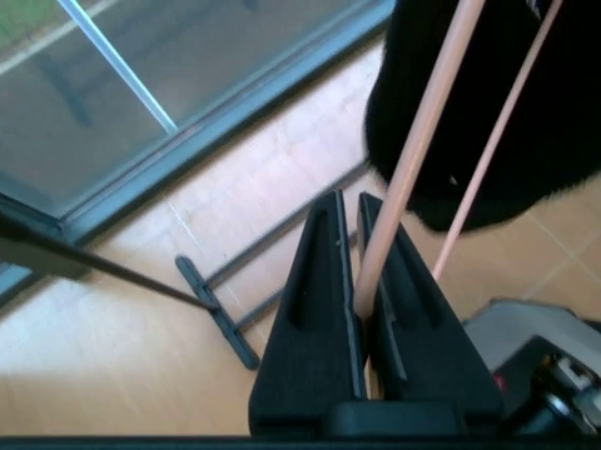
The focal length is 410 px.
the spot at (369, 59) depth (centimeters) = 144.4
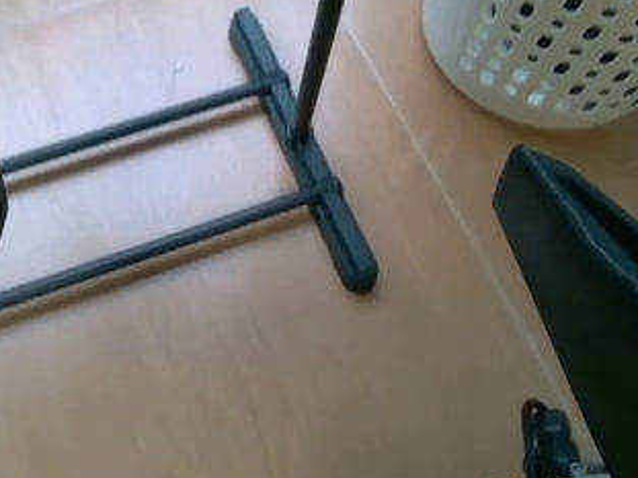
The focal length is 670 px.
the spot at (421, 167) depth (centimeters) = 92.2
